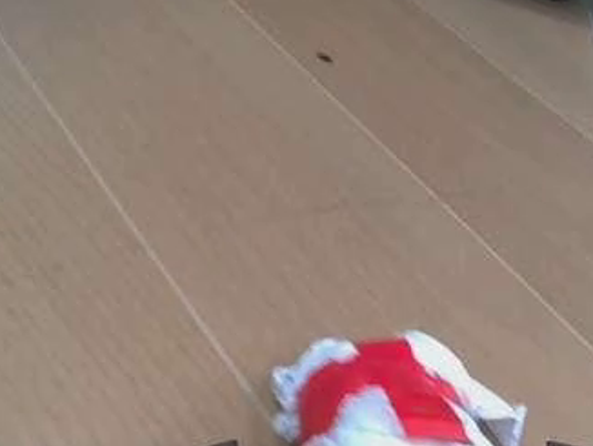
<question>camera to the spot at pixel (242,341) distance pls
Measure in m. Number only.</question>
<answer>0.261</answer>
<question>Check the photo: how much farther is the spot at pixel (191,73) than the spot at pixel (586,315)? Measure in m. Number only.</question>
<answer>0.079</answer>
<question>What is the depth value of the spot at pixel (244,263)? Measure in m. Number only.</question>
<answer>0.291</answer>
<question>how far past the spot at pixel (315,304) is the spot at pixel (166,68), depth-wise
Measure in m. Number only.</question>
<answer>0.105</answer>
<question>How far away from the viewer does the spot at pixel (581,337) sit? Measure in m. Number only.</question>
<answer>0.298</answer>
